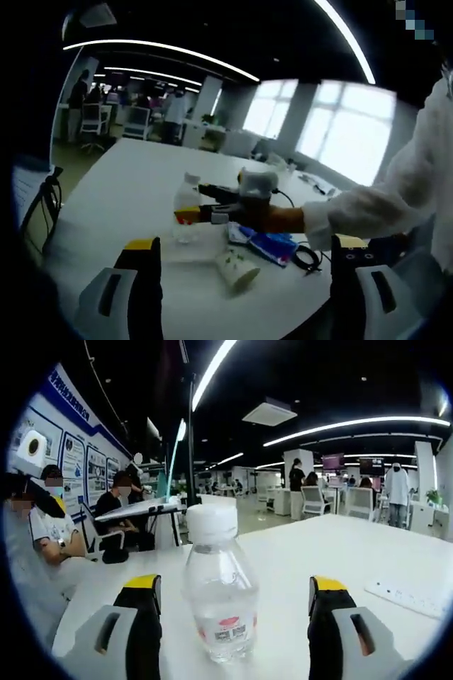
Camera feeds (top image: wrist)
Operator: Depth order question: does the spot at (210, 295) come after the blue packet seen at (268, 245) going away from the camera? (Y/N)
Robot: N
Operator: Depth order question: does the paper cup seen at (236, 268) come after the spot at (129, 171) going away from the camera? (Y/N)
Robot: N
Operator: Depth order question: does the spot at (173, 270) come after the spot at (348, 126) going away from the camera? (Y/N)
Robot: N
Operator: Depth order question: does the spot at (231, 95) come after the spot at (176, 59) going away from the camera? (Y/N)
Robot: Y
